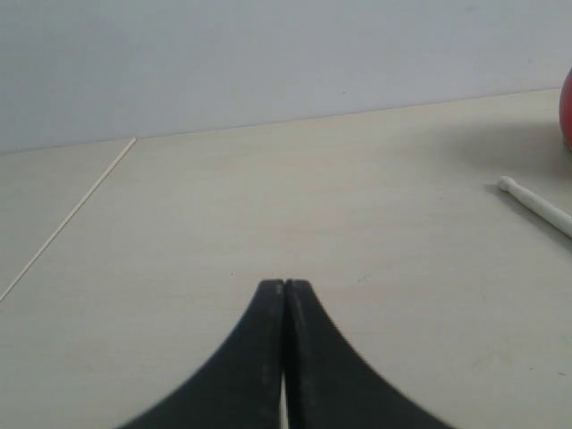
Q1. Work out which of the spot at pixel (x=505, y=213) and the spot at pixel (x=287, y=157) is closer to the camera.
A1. the spot at pixel (x=505, y=213)

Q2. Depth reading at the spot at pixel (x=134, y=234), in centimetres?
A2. approximately 49.4 centimeters

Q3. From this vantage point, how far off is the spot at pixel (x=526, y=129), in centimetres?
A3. approximately 53.8 centimeters

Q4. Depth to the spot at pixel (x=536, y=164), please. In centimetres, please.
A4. approximately 47.5 centimeters

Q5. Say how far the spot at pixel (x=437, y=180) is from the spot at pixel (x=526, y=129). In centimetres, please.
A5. approximately 15.4 centimeters

